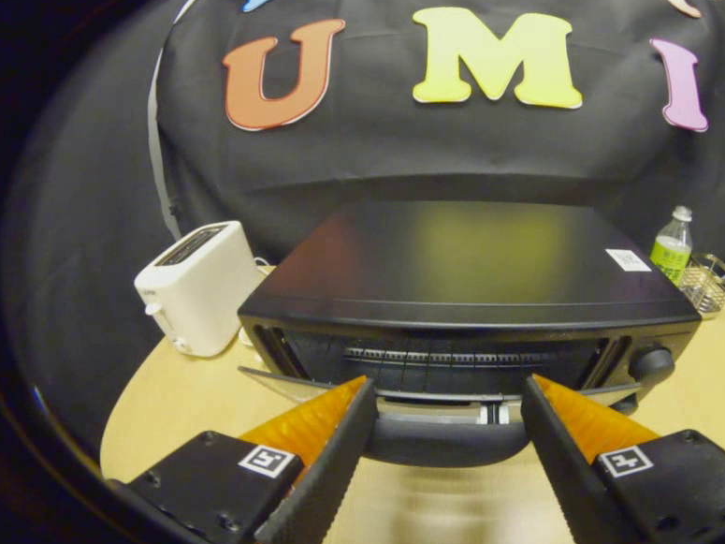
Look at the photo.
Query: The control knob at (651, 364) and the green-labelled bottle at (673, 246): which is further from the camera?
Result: Of the control knob at (651, 364) and the green-labelled bottle at (673, 246), the more remote from the camera is the green-labelled bottle.
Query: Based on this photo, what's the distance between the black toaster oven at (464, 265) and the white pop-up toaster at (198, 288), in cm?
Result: The segment joining the black toaster oven at (464, 265) and the white pop-up toaster at (198, 288) has a length of 35.2 cm.
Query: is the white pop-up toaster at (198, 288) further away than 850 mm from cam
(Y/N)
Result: N
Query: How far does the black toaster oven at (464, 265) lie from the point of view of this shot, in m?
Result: The z-distance from the camera to the black toaster oven at (464, 265) is 0.221 m.
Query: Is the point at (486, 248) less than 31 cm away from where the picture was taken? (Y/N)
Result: Y
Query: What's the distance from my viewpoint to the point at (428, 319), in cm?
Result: The point at (428, 319) sits 17.2 cm from the camera.
